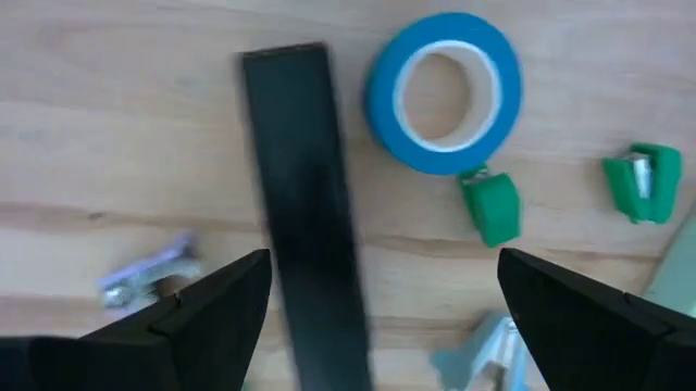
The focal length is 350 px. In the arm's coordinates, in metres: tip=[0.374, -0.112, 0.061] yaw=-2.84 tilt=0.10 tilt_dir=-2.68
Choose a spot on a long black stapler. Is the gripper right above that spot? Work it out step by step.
Long black stapler: at (303, 206)
Spot straight below the gripper: (358, 193)
Gap right in the picture ~ -0.025 m
Gap up in the picture ~ 0.010 m (measured in the arm's xy plane; from this camera angle, the point appears below the landing spot)
Picture right, in the arm's axes = (cos(yaw), sin(yaw)) = (cos(-2.84), sin(-2.84)) = (-0.955, -0.297)
Picture up, in the arm's axes = (-sin(yaw), cos(yaw)) = (0.297, -0.955)
Move = gap right * picture right + gap up * picture up = -0.025 * (-0.955, -0.297) + 0.010 * (0.297, -0.955) = (0.027, -0.002) m
Target = tip + move = (0.374, -0.112) + (0.027, -0.002) = (0.401, -0.114) m
Distance to move = sqrt(0.027**2 + (-0.002)**2) = 0.027 m
Lined up (within 0.02 m)? 0.027 >= 0.02, so no
